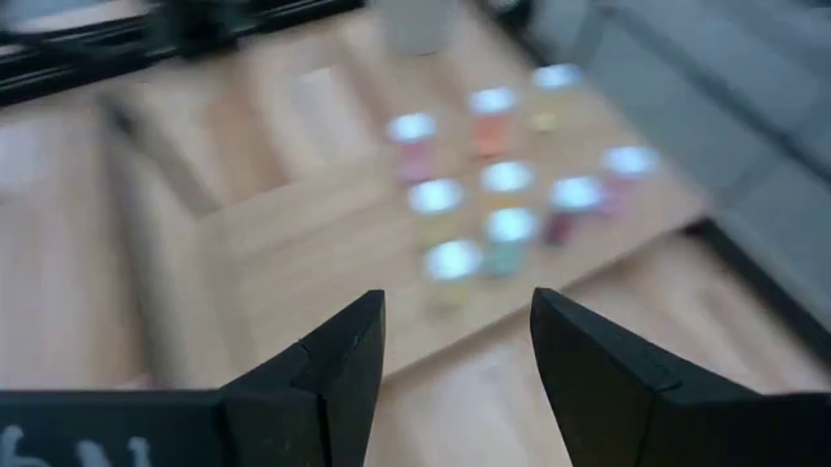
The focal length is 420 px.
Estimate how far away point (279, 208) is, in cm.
36.7
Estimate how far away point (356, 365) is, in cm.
7.6
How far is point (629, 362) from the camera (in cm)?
6.6
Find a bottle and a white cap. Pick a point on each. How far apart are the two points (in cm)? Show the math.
Bottle: at (512, 222), depth ~ 28.8 cm
White cap: at (455, 258), depth ~ 27.3 cm
Offset in the image plane ~ 4.7 cm
Depth offset = 28.8 - 27.3 = 1.5 cm
Total distance = sqrt(offset in the image plane**2 + depth offset**2) = sqrt(4.7**2 + 1.5**2) = 4.9 cm
